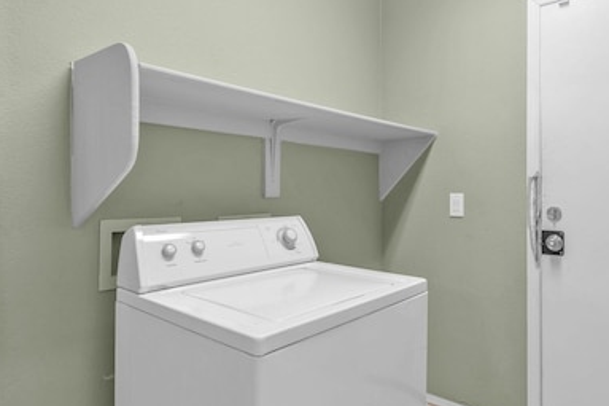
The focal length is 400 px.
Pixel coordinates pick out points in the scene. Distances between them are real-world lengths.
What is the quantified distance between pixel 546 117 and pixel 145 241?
1.63 meters

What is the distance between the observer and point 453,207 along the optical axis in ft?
6.41

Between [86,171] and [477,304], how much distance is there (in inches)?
67.3

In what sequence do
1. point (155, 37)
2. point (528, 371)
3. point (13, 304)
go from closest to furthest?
1. point (13, 304)
2. point (155, 37)
3. point (528, 371)

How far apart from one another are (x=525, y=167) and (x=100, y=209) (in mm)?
1656

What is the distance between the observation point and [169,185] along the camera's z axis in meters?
1.45

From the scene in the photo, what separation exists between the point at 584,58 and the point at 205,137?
157 cm

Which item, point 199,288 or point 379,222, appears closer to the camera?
point 199,288

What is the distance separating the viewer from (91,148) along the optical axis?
1184 mm

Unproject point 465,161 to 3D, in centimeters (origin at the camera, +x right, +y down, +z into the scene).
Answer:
(83, -21, 190)

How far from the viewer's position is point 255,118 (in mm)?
1635

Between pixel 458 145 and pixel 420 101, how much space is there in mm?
346

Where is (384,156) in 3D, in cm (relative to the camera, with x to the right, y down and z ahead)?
(48, -27, 224)

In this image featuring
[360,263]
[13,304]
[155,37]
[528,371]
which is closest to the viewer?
[13,304]

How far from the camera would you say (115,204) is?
1334mm

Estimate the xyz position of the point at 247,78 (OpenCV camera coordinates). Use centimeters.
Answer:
(-21, -50, 164)

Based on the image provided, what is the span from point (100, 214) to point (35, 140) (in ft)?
0.82

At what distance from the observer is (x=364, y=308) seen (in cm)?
98

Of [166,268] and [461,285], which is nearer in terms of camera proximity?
[166,268]

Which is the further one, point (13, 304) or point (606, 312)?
point (606, 312)

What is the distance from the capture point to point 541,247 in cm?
163

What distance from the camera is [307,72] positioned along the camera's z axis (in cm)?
187

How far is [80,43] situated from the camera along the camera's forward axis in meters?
1.27
